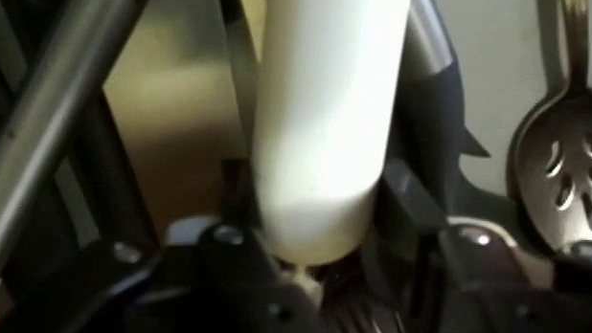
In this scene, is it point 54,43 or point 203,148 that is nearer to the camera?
point 54,43

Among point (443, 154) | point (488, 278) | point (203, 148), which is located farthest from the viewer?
point (443, 154)

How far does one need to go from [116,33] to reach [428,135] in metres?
0.116

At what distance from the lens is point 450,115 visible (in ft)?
0.770

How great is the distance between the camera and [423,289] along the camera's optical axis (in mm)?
142

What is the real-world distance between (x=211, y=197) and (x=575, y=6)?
0.151 meters

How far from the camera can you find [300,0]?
143mm

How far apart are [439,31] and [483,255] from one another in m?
0.107

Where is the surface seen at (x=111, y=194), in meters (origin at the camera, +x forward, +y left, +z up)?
(0.226, 0.061, -0.009)

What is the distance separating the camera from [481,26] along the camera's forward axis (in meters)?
0.268

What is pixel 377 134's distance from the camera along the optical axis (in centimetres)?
15.9

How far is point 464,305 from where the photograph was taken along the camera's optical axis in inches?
4.41

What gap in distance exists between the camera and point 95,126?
0.682 ft

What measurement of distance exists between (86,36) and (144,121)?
0.044m

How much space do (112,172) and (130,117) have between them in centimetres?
2.7

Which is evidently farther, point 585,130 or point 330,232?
point 585,130

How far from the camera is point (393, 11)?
146mm

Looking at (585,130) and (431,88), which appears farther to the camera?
(585,130)

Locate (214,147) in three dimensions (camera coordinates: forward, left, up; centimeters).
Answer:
(21.6, 2.5, 0.6)

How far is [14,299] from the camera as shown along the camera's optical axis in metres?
0.228

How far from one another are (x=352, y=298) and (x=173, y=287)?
18.6 centimetres

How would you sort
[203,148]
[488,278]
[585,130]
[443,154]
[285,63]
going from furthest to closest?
[585,130]
[443,154]
[203,148]
[285,63]
[488,278]

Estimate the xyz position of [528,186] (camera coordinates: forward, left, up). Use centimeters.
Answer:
(31.0, -9.4, -0.8)
